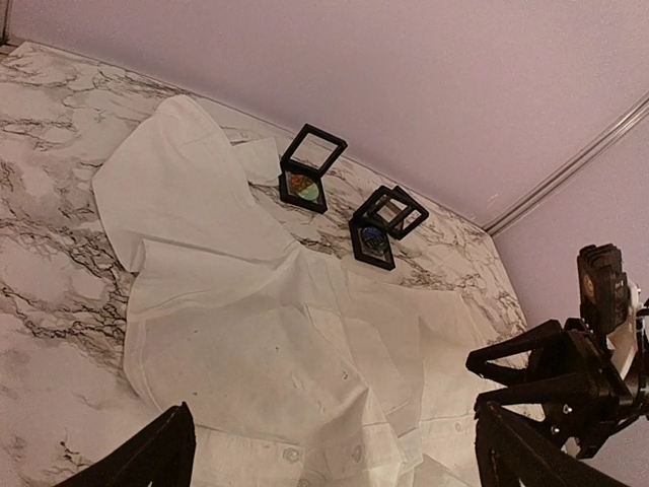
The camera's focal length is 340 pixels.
Operator: How far does the garment seen at [307, 372] sit to either side of the jaws? A rough figure will do.
Robot: Left 2 centimetres.
Operator: What's the approach-axis offset to the garment seen at [307, 372] from the fingertips? A rough figure will do.
Robot: ~11 centimetres.
